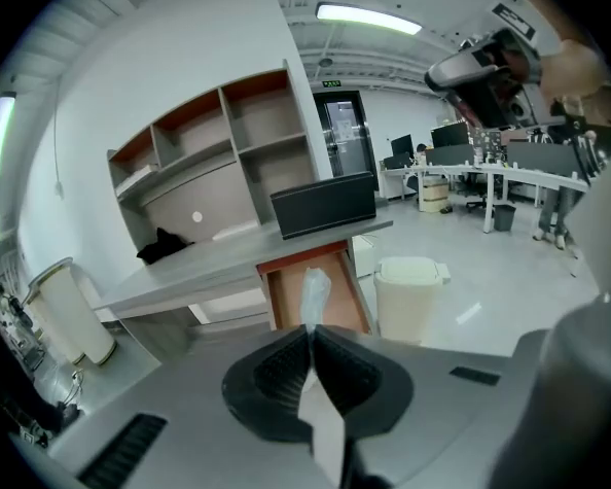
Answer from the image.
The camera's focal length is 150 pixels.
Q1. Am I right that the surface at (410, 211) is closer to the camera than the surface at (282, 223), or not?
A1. no

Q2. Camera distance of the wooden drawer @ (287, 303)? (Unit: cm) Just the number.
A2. 35.0

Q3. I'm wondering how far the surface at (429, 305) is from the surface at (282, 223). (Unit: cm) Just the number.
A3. 65.8

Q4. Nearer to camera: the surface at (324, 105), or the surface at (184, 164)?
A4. surface at (184, 164)

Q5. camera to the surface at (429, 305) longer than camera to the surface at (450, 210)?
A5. no

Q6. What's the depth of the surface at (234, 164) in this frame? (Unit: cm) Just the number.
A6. 59.1

